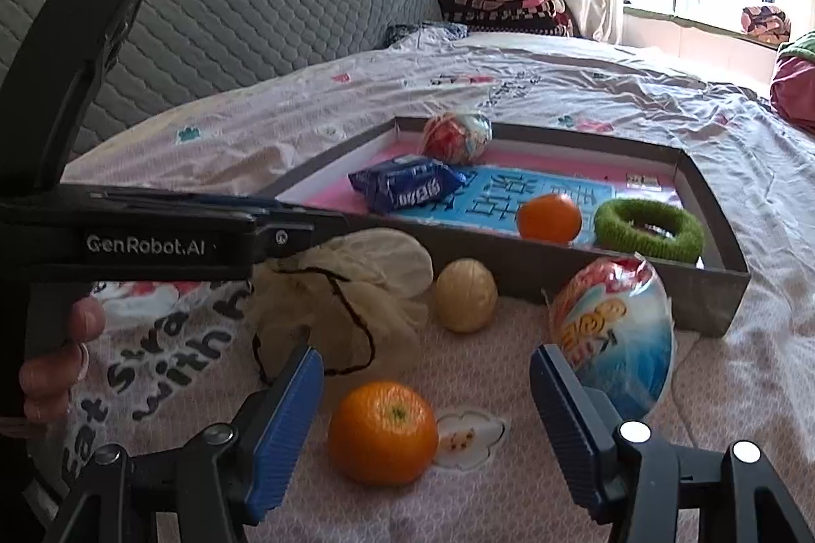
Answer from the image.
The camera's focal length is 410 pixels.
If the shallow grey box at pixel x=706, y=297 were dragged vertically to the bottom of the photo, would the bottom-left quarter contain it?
no

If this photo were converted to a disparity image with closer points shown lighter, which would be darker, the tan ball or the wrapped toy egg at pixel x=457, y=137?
the wrapped toy egg

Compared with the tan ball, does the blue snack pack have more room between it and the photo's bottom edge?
yes

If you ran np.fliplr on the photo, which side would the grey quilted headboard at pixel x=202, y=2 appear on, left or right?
right

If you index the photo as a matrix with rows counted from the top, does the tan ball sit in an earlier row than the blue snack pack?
no

